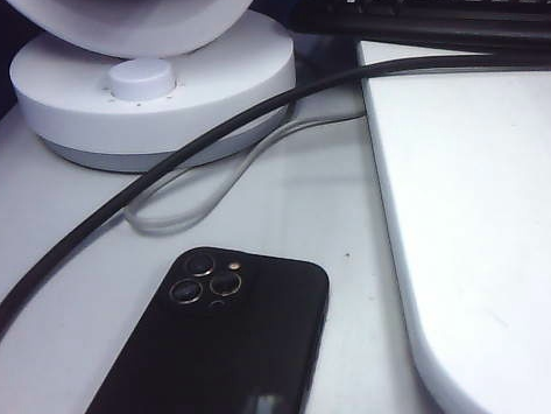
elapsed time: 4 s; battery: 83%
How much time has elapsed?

The elapsed time is 4 seconds.

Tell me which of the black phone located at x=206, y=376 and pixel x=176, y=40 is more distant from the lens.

pixel x=176, y=40

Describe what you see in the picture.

A black phone with three camera lenses lies face down on a white desk, near a round white device with a knob, a black cable, a thin grey cord and a white slab-like object.

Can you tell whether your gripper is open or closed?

No, it's not in view

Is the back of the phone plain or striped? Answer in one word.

Plain

